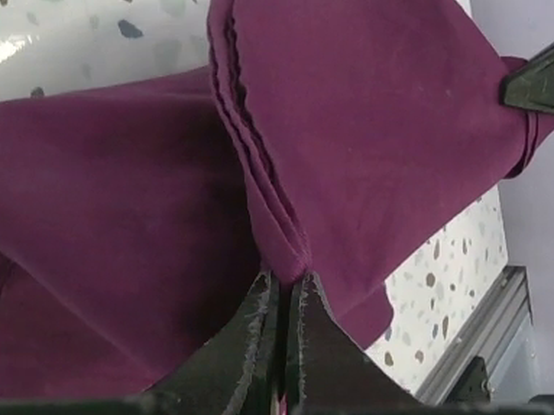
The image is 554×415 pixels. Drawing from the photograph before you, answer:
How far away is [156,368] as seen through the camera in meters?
0.159

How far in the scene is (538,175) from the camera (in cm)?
74.2

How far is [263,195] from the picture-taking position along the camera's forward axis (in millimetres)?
155

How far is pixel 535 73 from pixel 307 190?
0.152m

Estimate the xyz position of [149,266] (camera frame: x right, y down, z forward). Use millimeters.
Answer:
(-38, 18, 176)

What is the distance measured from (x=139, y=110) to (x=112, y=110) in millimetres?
10

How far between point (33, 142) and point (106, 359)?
10.6 cm

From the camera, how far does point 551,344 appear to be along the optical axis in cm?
83.4

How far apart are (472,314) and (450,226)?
0.136 m

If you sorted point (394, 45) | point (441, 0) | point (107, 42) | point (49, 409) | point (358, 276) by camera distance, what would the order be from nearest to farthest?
point (49, 409), point (358, 276), point (394, 45), point (441, 0), point (107, 42)

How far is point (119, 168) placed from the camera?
20.6 cm

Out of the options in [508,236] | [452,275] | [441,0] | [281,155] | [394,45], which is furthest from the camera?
[508,236]

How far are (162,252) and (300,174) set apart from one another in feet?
0.164

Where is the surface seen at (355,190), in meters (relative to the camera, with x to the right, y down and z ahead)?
(0.029, -0.007, 0.209)

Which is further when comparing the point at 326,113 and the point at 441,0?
the point at 441,0

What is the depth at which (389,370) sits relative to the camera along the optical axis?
540mm

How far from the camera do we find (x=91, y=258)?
0.588 ft

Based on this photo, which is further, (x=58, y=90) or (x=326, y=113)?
(x=58, y=90)

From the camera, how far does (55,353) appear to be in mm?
259

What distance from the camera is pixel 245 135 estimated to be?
0.168 m

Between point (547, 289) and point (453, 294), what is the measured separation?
0.815ft

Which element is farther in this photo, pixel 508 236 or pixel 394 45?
pixel 508 236

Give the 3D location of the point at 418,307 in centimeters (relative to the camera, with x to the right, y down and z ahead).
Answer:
(14.8, 10.4, 58.2)
